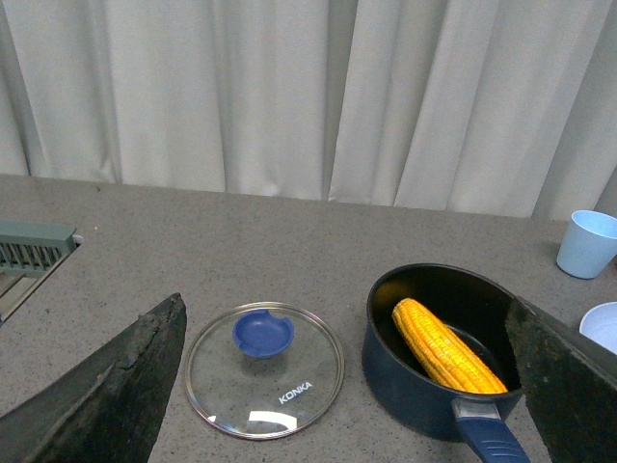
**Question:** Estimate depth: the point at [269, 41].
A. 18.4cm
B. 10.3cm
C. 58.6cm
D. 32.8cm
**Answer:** C. 58.6cm

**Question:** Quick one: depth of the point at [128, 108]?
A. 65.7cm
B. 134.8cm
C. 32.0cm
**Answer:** A. 65.7cm

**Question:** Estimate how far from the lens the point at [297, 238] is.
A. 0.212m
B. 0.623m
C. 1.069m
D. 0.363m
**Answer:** B. 0.623m

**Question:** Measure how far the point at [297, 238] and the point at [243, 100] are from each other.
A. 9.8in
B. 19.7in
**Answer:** A. 9.8in

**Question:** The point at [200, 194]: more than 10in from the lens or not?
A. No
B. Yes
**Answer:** B. Yes

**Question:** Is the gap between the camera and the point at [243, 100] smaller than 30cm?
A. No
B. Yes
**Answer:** A. No

